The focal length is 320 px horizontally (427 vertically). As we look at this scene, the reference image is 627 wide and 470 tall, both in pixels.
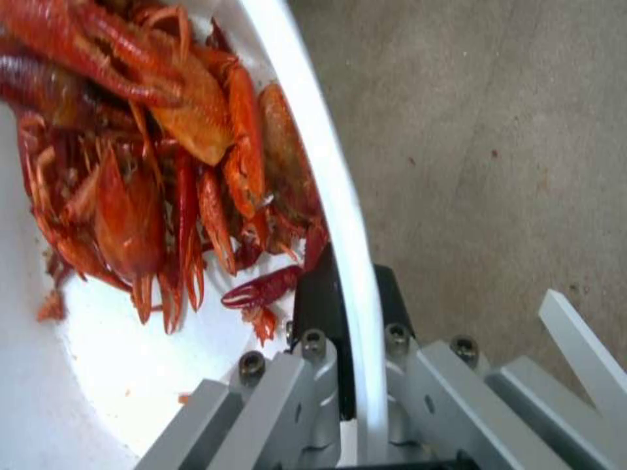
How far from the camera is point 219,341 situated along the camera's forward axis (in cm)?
18.9

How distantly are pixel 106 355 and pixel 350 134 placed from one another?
0.61 metres

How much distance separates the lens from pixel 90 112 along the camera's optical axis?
0.15 meters

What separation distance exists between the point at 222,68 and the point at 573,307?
0.74 metres

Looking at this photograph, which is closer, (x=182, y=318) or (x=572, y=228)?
(x=182, y=318)

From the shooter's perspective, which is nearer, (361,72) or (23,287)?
(23,287)

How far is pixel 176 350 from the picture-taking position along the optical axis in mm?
195

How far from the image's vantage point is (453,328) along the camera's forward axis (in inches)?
28.02

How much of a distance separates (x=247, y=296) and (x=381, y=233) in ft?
1.91

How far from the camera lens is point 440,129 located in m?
0.67

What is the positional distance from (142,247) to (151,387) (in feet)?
0.27

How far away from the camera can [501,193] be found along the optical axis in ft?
2.15

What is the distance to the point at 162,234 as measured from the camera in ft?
0.53

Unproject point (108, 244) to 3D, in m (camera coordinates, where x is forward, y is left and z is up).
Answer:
(0.150, 0.097, -0.003)

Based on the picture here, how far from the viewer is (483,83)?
645 millimetres

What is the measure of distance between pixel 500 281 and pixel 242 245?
2.218 ft

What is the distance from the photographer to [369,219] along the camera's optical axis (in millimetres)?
718

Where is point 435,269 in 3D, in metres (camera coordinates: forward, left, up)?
(0.708, -0.273, -0.058)

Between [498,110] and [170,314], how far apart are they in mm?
687

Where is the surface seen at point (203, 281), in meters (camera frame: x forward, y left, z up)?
(0.182, 0.062, -0.020)

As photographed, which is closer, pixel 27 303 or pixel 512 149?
pixel 27 303
